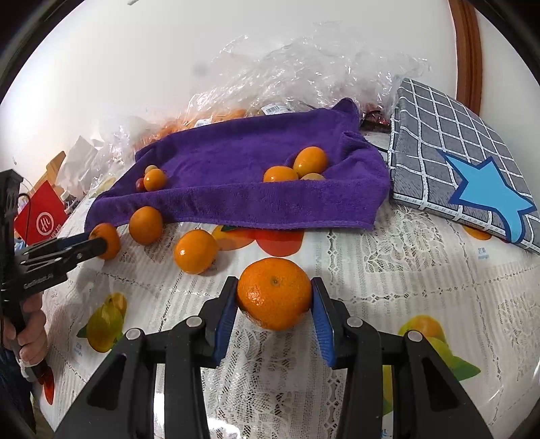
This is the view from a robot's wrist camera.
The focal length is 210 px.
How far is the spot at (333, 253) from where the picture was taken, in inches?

6

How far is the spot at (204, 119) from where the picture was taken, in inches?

15

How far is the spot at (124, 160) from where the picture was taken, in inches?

14

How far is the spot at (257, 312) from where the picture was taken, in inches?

4

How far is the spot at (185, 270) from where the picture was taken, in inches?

6

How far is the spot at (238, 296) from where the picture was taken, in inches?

4

